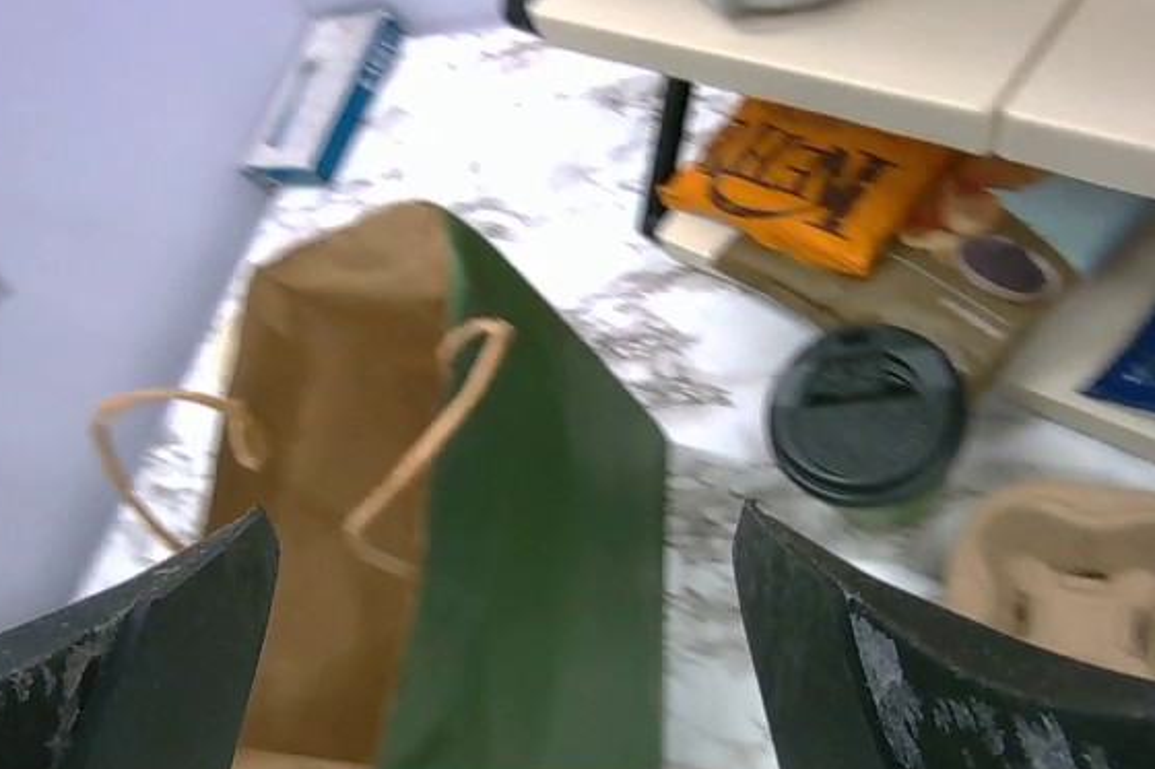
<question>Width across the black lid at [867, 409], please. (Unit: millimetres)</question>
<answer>approx. 83 millimetres</answer>
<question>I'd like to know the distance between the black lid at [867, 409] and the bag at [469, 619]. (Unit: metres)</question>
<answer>approx. 0.205 metres</answer>
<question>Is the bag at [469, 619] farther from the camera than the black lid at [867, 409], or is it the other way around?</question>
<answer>the black lid</answer>
